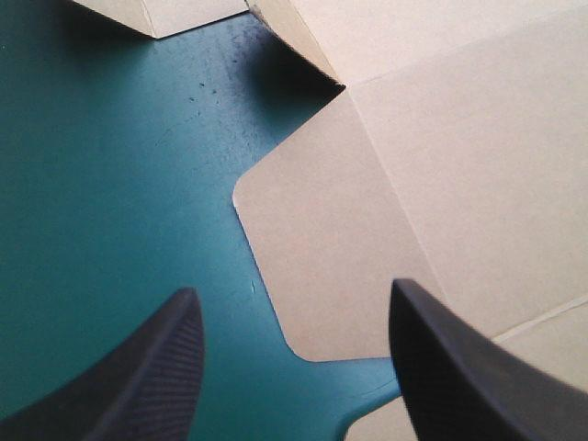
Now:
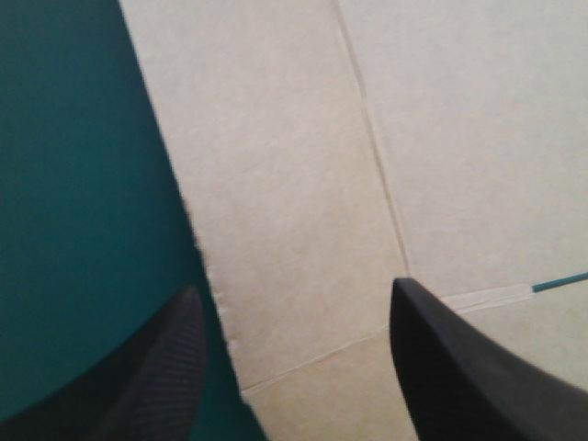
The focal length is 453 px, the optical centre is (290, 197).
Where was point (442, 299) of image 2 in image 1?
[347, 248]
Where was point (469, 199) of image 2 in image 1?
[361, 172]
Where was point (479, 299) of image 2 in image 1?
[377, 247]
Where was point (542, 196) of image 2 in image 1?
[415, 168]
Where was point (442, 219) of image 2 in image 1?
[342, 186]
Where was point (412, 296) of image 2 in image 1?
on the gripper
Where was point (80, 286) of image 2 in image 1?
[50, 246]
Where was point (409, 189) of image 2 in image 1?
[316, 166]
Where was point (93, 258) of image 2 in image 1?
[64, 224]
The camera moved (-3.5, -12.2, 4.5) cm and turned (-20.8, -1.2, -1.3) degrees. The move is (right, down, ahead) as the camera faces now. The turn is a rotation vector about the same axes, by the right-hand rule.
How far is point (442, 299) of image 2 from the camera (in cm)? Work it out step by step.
In image 1: (347, 248)
Lens distortion: small
Without the rotation = (347, 248) rotated by (20.8, 1.2, 1.3) degrees = (359, 82)
Disparity in y = 82 − 299 = -217 px
Pixels from centre = 82 − 197 = -115 px
Depth = (focal length × move down − pixels from centre × move ahead) ÷ disparity = (453 × (-12.2) − (-115) × 4.5) ÷ (-217) = (-5526.6 − (-517.5)) ÷ (-217) = -5009.1 ÷ (-217) = 23.1 cm
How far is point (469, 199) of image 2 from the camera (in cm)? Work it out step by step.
In image 1: (361, 172)
Lens distortion: small
Without the rotation = (361, 172) rotated by (20.8, 1.2, 1.3) degrees = (380, -3)
Disparity in y = -3 − 199 = -202 px
Pixels from centre = -3 − 197 = -200 px
Depth = (focal length × move down − pixels from centre × move ahead) ÷ disparity = (453 × (-12.2) − (-200) × 4.5) ÷ (-202) = (-5526.6 − (-900)) ÷ (-202) = -4626.6 ÷ (-202) = 22.9 cm
